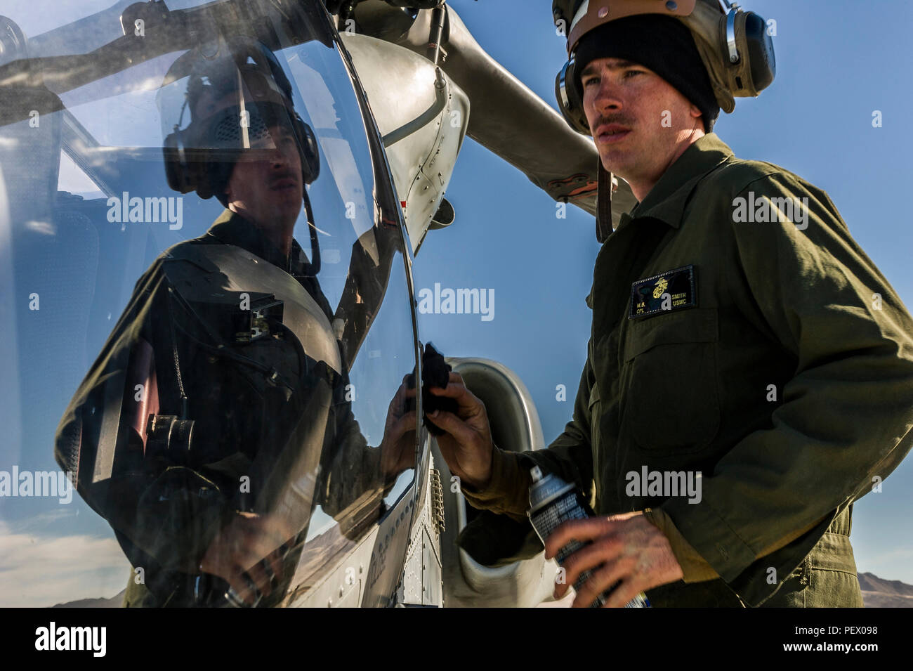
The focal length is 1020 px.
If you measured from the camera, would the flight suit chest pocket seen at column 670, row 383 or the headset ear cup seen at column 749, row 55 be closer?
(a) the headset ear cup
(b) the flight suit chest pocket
(b) the flight suit chest pocket
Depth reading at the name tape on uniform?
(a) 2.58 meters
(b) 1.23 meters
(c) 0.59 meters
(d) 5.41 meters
(b) 1.23 meters
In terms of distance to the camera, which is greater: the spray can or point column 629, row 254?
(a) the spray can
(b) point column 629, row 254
(b) point column 629, row 254
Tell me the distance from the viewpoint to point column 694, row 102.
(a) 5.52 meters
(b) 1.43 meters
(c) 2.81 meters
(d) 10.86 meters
(b) 1.43 meters
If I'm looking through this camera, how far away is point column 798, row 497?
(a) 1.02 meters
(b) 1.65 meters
(a) 1.02 meters
